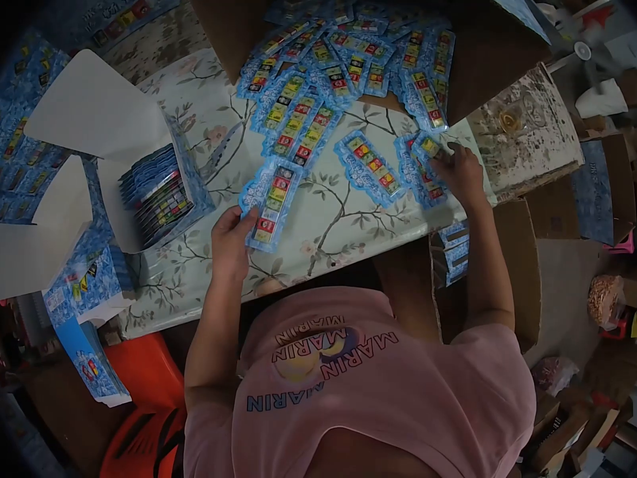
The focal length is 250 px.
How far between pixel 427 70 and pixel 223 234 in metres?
0.493

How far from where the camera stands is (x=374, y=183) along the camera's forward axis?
1.378ft

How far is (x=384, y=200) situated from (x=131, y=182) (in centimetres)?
45.7

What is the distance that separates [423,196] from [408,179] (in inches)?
1.74

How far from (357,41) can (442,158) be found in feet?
0.951

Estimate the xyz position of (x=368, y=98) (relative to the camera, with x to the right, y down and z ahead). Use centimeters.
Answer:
(9.2, -27.5, 41.3)

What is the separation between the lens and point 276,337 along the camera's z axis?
1.093 ft

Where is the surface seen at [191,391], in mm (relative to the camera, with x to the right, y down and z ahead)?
(-200, 228, 284)

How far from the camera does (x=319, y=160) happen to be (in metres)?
0.414

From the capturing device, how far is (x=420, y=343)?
22.9 centimetres

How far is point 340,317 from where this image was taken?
345 mm

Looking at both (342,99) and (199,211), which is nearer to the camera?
(199,211)

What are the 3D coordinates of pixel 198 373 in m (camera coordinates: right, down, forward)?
(-0.185, 0.200, 0.299)

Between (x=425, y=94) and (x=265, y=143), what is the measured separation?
0.323 meters

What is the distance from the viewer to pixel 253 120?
40.9cm

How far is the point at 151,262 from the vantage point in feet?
1.333

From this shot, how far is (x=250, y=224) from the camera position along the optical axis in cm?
35.9

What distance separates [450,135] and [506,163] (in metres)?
0.172

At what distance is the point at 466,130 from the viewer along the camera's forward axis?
1.402 ft
